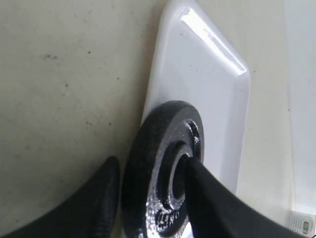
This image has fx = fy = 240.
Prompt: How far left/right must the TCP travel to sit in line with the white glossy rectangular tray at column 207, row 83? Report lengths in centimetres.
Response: In the left-right direction, the white glossy rectangular tray at column 207, row 83 is displaced from the claw by 4.9 cm to the right.

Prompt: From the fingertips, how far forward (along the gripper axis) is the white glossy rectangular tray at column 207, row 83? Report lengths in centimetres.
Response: Along the gripper's pointing direction, the white glossy rectangular tray at column 207, row 83 lies ahead of the fingertips by 12.0 cm.

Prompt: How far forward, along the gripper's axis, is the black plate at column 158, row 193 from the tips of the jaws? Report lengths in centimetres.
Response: Along where the gripper points, the separation between its tips and the black plate at column 158, row 193 is 0.6 cm.

